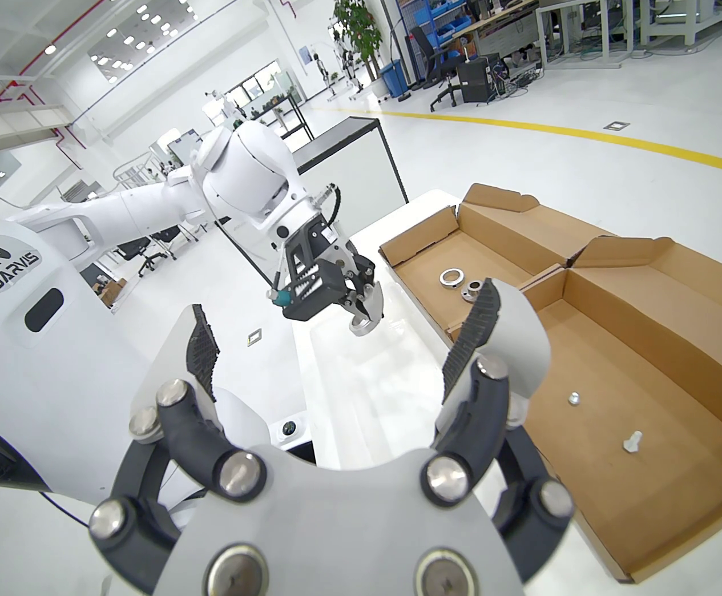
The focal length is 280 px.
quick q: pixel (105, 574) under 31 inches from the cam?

nope

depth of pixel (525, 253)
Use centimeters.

52.6 centimeters

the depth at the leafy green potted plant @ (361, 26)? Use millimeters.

4140 millimeters

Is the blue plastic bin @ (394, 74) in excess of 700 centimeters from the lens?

nope

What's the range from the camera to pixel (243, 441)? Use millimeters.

487 millimeters

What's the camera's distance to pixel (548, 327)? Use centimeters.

45.1 centimeters

